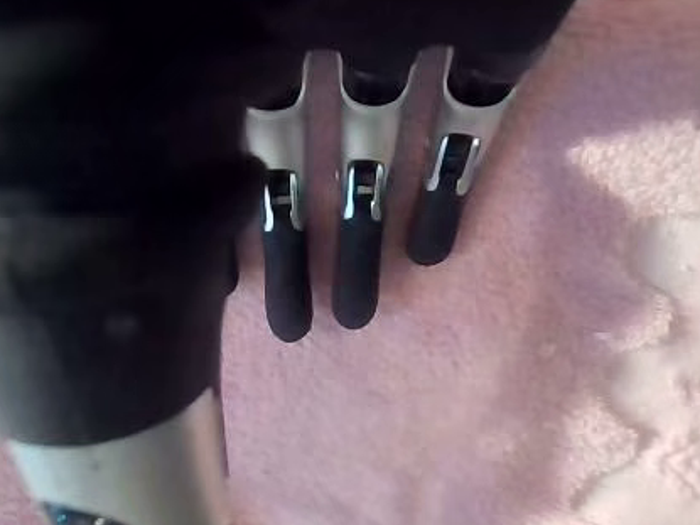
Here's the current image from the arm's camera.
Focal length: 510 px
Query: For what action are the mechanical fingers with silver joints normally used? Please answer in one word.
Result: Grasping
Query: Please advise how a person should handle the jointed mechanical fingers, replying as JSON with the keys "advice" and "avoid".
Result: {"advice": "Move the fingers gently and only when the power is off.", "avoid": "Do not force the metal joints or place skin between them."}
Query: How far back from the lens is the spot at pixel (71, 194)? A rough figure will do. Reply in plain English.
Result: Close to 4 cm.
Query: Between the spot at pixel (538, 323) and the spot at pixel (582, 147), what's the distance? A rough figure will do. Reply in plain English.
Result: Around 5 cm.
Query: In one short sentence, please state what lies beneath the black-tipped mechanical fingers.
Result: A pinkish, textured surface lies beneath the mechanical fingers.
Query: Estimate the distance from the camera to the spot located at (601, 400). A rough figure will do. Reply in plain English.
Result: The camera is 18 cm from the spot located at (601, 400).
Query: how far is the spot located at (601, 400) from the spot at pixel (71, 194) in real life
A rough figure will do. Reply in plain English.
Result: 18 cm or so.
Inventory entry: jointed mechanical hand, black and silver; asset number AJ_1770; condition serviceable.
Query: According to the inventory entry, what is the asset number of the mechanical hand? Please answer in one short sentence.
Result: The asset number of the mechanical hand is AJ_1770.
